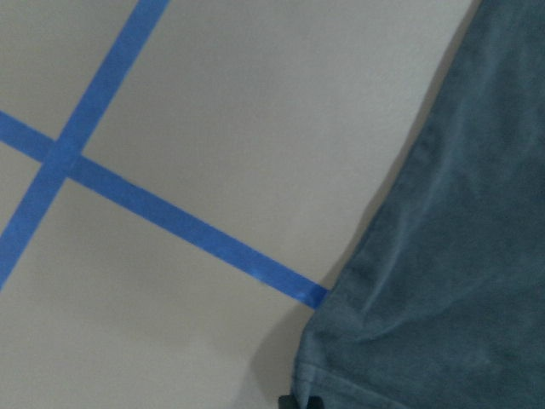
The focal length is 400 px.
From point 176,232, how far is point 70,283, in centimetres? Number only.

4.5

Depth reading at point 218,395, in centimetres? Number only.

16.2

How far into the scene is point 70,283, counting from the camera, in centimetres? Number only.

15.5

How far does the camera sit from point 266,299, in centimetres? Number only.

16.4

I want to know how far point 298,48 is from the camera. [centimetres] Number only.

16.4

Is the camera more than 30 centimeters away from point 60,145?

No.

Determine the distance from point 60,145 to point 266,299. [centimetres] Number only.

10.2

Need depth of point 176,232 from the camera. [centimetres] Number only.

15.9

